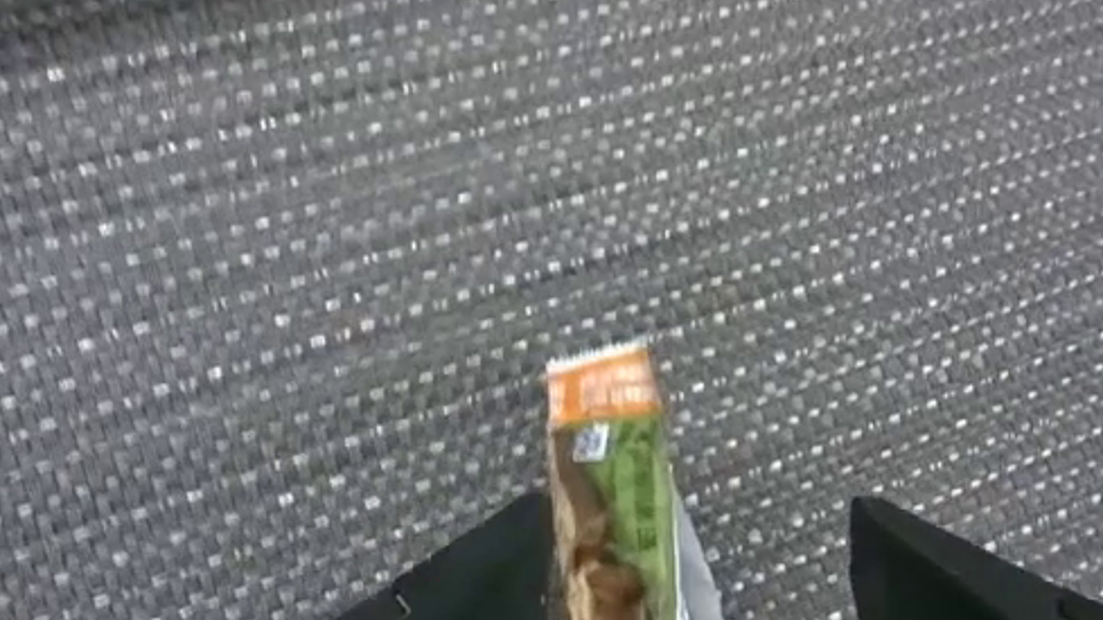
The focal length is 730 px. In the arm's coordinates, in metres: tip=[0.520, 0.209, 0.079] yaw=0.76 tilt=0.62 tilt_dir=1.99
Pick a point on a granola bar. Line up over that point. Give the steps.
Granola bar: pixel (612, 578)
Going straight down, the gripper lands at: (668, 532)
Gap right in the picture ≈ -0.009 m
Gap up in the picture ≈ -0.008 m
Picture right, in the arm's axes = (cos(yaw), sin(yaw)) = (cos(0.76), sin(0.76)) = (0.725, 0.689)
Picture up, in the arm's axes = (-sin(yaw), cos(yaw)) = (-0.689, 0.725)
Move = gap right × picture right + gap up × picture up = -0.009 × (0.725, 0.689) + (-0.008) × (-0.689, 0.725) = (-0.001, -0.012) m
New position = tip + move = (0.520, 0.209) + (-0.001, -0.012) = (0.519, 0.197) m
Distance to move = √((-0.001)² + (-0.012)²) = 0.012 m
Already lined up (within 0.02 m)? 0.012 < 0.02, so yes
